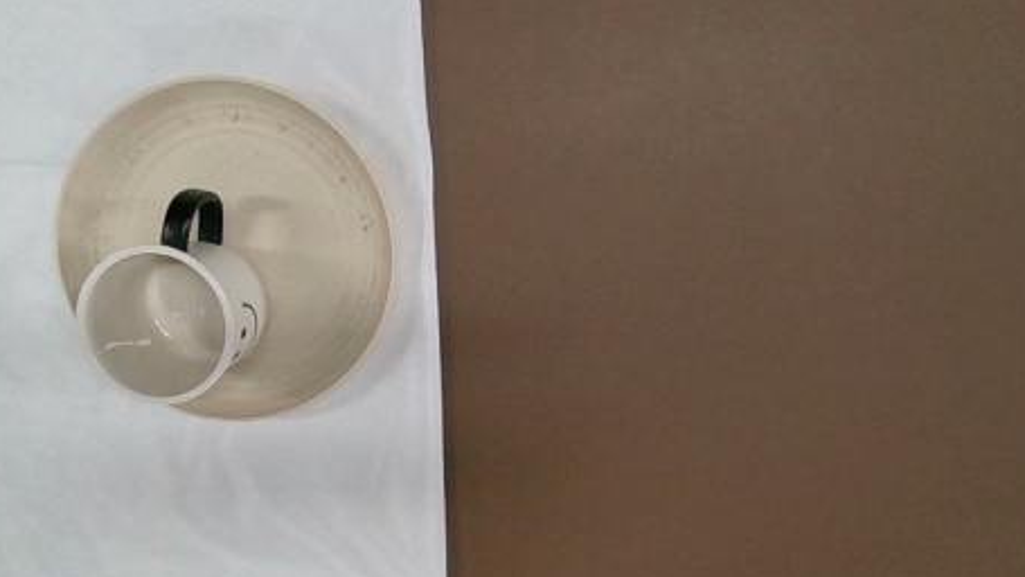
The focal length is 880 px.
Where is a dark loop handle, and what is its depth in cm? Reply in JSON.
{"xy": [192, 201], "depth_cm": 52.7}
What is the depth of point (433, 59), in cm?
57.2
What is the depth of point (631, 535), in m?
0.63
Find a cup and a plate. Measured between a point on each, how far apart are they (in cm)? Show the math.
Cup: pixel (174, 309), depth ~ 59.6 cm
Plate: pixel (298, 190), depth ~ 58.1 cm
Offset across the image ~ 11.9 cm
Depth offset = 59.6 - 58.1 = 1.5 cm
Total distance = sqrt(offset across the image**2 + depth offset**2) = sqrt(11.9**2 + 1.5**2) = 12.0 cm
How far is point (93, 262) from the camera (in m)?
0.59
